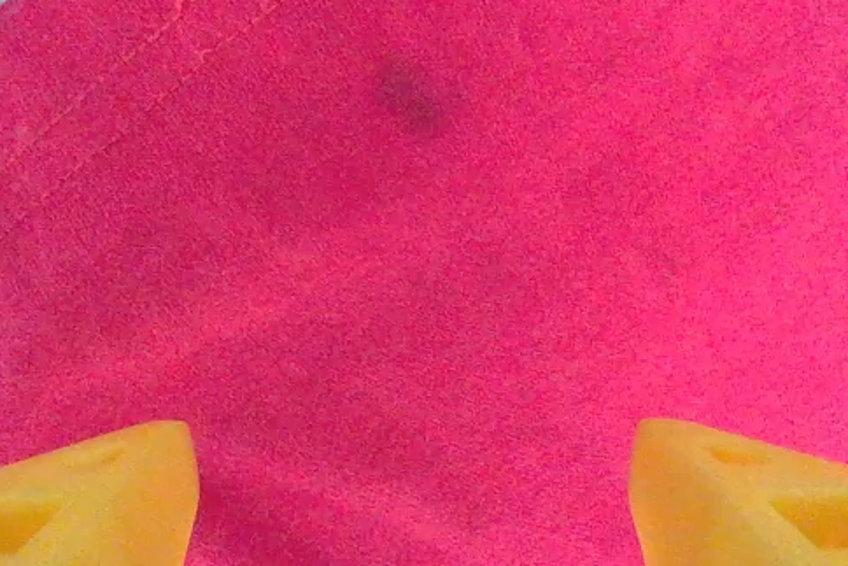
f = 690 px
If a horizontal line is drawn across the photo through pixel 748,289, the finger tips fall below it.
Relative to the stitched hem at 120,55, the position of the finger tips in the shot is lower.
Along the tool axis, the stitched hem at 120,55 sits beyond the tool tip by 1.2 inches.
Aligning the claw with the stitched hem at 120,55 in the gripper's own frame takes 1.6 inches to the left and 1.9 inches up.
